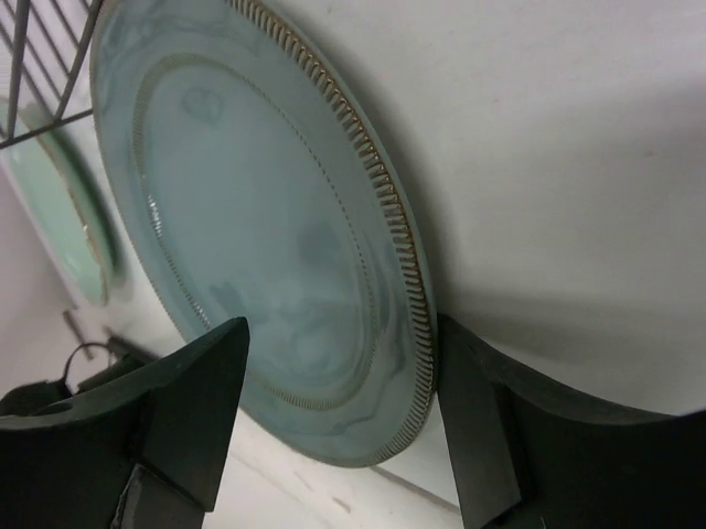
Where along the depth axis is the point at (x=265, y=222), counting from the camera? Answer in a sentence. The camera's distance to the point at (x=265, y=222) comes out to 17.4 cm.
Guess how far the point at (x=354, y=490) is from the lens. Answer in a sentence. In camera coordinates, the point at (x=354, y=490) has a depth of 24.8 cm.
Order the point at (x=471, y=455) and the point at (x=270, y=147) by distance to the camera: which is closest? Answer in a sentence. In this photo, of the point at (x=471, y=455) and the point at (x=270, y=147), the one closer to the camera is the point at (x=471, y=455).
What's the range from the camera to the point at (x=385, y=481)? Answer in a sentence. The z-distance from the camera to the point at (x=385, y=481) is 21.8 cm.
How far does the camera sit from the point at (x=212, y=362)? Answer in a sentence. From the lens, the point at (x=212, y=362) is about 11.1 cm away.
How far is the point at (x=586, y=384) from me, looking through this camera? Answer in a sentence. From the viewpoint of this photo, the point at (x=586, y=384) is 11.7 cm away.
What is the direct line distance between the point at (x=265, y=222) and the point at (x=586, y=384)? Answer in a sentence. The vector from the point at (x=265, y=222) to the point at (x=586, y=384) has a length of 12.4 cm.
